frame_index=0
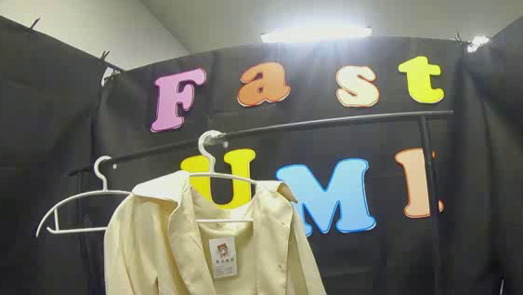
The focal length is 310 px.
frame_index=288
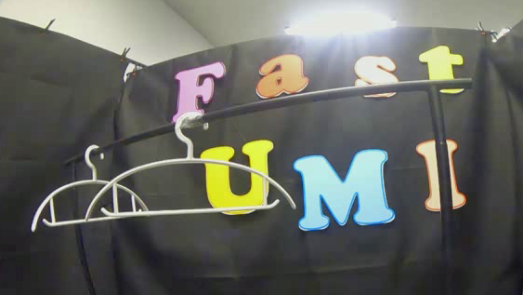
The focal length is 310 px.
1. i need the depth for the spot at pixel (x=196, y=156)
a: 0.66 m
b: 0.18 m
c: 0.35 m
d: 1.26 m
d
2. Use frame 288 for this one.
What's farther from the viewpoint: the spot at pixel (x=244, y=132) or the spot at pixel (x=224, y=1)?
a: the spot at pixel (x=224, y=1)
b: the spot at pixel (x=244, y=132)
a
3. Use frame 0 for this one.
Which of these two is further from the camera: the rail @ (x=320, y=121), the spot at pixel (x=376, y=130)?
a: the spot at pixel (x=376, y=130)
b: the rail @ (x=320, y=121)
a
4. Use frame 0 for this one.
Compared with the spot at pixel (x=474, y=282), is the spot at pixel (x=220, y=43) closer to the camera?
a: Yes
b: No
b
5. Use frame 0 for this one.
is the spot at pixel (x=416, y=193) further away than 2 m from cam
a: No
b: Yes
a
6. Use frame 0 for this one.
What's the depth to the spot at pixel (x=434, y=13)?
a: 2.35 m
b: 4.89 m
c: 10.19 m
a
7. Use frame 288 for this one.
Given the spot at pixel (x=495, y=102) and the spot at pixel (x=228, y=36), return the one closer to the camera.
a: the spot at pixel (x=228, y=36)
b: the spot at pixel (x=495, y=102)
b
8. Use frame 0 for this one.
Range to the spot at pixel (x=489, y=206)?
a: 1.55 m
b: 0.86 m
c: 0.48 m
b
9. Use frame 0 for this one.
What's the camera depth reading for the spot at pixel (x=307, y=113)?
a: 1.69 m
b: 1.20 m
b
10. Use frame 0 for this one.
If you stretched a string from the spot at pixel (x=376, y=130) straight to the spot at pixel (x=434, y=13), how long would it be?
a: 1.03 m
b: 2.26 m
b
